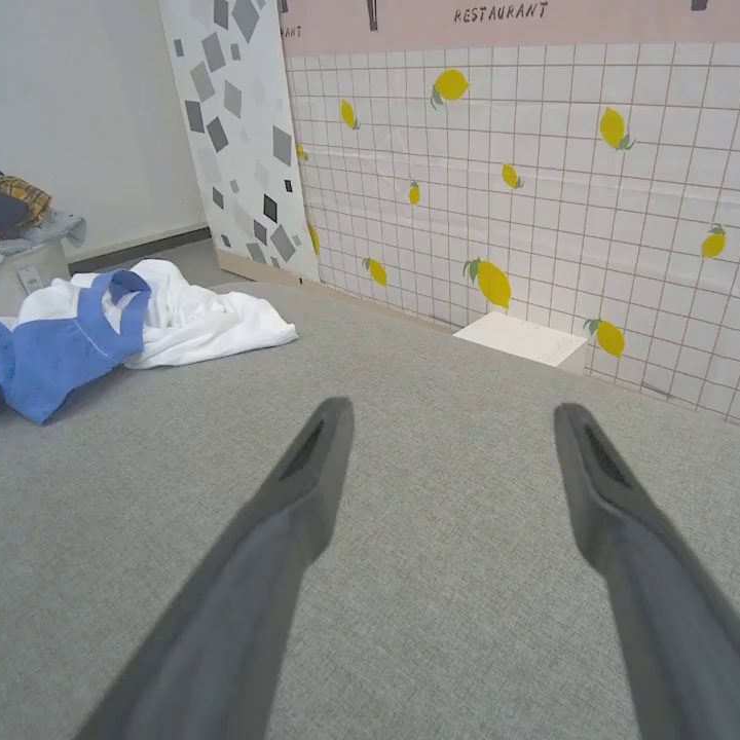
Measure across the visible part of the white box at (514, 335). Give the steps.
True size ≈ 23.4 cm
Endpoints: (472, 322), (583, 357)
Size in pixels = √((583 - 472)² + (357 - 322)²) = 116 px
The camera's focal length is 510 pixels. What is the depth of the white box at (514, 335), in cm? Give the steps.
Distance = focal length × true size / size in pixels = 510 × 23.4 / 116 = 102.9 cm
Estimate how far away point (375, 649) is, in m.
0.224
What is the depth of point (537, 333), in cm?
99.2
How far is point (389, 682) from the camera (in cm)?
21.1
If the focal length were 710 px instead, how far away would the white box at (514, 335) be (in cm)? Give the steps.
Distance = focal length × true size / size in pixels = 710 × 23.4 / 116 = 143.2 cm
